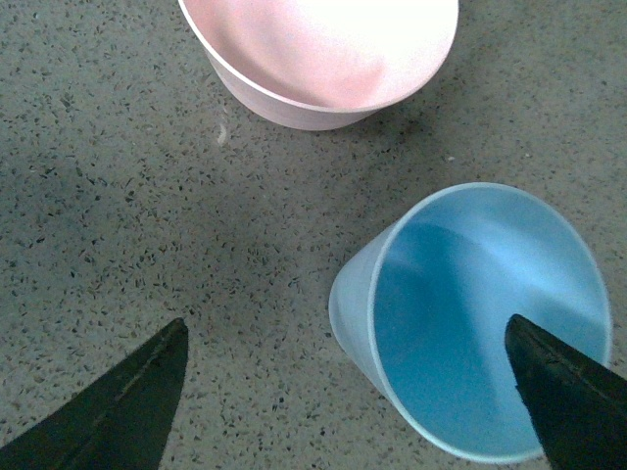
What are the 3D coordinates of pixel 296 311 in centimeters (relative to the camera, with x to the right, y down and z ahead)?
(-0.8, 3.3, 17.8)

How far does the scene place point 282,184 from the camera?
187 millimetres

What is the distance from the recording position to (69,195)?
6.48 inches

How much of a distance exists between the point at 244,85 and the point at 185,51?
6.2 centimetres

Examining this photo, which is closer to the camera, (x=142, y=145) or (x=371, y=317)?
(x=371, y=317)

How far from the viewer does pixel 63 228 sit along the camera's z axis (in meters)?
0.162

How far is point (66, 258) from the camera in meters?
0.160

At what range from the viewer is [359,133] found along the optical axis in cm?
20.0

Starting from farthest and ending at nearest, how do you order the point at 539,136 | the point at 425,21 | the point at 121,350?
the point at 539,136 → the point at 425,21 → the point at 121,350

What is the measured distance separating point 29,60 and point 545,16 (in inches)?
11.44

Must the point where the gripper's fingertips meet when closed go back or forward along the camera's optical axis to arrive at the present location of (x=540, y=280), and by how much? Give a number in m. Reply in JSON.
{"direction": "forward", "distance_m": 0.028}

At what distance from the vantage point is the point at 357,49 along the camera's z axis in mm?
201

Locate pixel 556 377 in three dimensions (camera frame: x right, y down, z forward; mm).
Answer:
(51, 29, 81)

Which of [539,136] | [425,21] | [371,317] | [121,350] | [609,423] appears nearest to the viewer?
[609,423]

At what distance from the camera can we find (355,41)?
20.3 cm

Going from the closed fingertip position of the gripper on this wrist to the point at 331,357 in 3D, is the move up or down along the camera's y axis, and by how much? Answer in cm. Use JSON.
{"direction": "down", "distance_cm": 3.1}

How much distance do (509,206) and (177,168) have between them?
5.39 inches

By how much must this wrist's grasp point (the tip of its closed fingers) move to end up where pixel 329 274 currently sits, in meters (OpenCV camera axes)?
(0.000, -0.006, 0.084)

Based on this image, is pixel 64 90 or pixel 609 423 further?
pixel 64 90

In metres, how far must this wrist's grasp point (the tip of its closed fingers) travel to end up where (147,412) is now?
0.049

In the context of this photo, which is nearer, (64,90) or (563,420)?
(563,420)

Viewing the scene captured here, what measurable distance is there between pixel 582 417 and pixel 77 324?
16.9cm

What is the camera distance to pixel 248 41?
190 millimetres

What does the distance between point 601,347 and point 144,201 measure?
176mm

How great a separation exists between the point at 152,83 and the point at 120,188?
53mm

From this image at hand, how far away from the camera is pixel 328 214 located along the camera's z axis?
0.621 feet

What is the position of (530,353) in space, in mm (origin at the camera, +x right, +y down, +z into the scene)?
(50, 27, 90)
